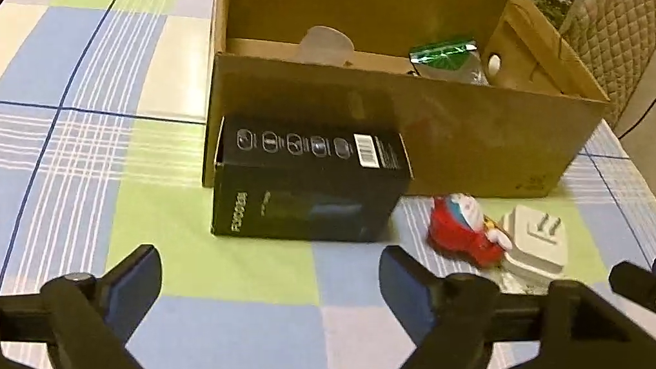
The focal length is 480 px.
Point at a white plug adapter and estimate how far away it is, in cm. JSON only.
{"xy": [537, 242], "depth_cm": 34.7}
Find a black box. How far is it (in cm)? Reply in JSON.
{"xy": [308, 184], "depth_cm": 30.6}
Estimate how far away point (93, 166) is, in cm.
36.7
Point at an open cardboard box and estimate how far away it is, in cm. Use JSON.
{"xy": [389, 129], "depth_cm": 33.6}
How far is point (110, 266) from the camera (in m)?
0.307
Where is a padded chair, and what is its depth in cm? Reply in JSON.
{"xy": [621, 6], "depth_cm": 79.1}
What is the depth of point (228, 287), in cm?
31.3
